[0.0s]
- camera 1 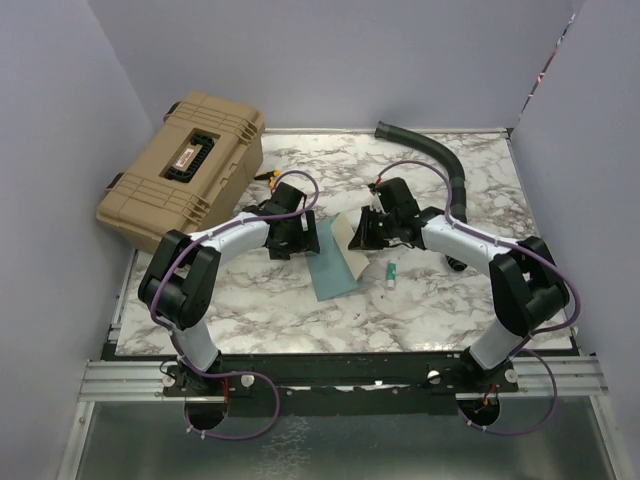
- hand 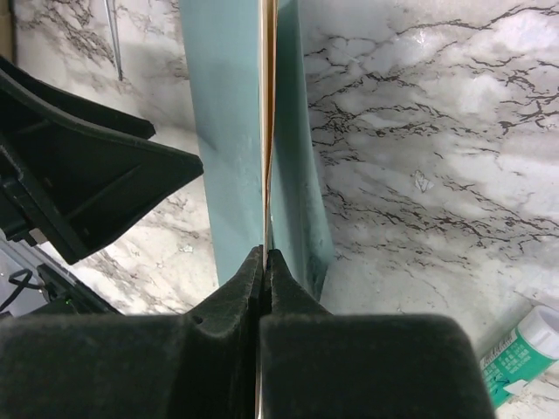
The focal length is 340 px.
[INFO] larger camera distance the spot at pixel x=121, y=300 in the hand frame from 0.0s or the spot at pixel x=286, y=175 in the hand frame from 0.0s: The spot at pixel x=121, y=300 in the hand frame from 0.0s.
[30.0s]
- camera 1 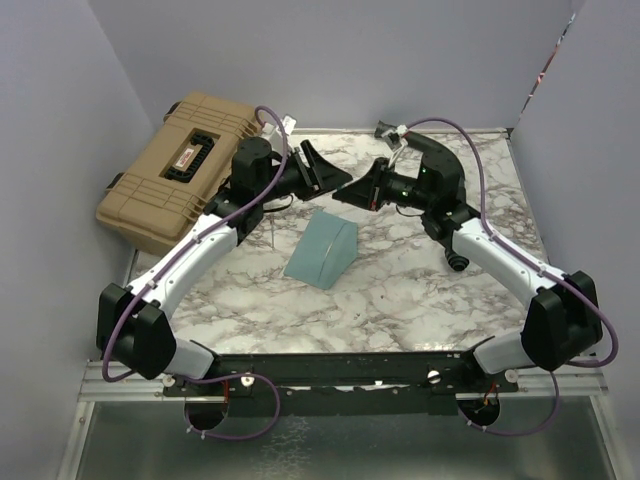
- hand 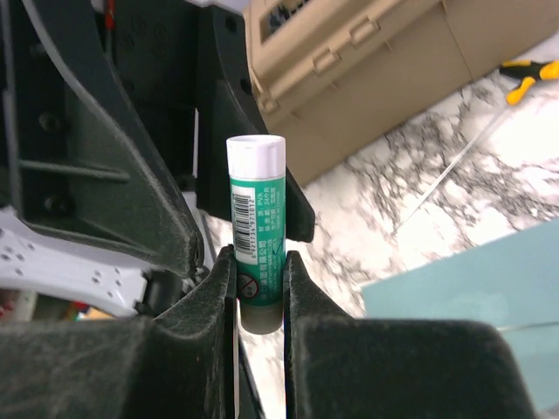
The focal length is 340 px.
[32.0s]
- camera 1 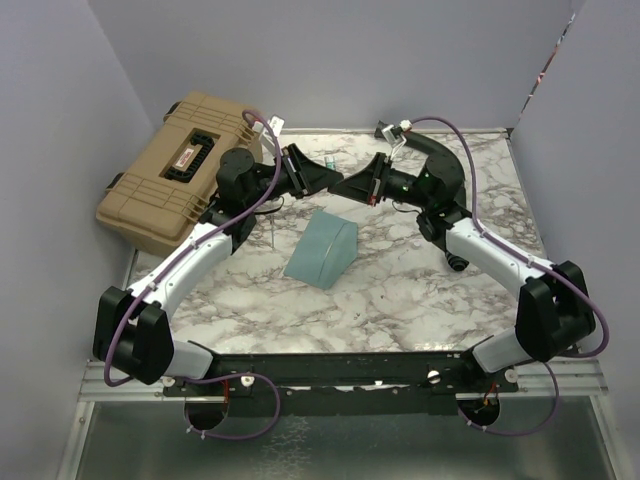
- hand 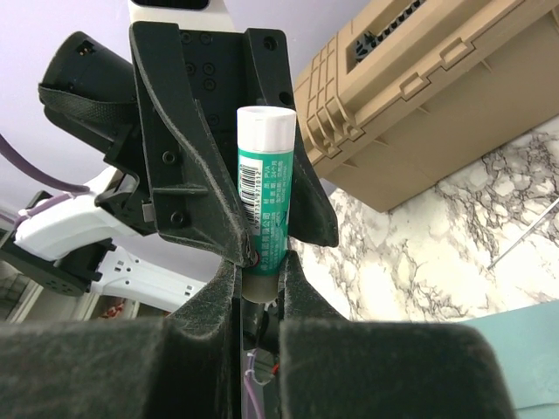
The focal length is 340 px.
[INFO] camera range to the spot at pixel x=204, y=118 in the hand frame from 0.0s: 238 millimeters.
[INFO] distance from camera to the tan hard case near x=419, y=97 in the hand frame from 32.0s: 378 millimeters.
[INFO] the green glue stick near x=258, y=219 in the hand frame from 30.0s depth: 115 millimeters.
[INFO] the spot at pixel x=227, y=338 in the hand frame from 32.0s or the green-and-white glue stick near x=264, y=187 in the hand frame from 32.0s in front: The spot at pixel x=227, y=338 in the hand frame from 32.0s.
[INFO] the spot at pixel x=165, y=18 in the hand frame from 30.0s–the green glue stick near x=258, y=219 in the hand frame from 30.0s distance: 103 millimeters.
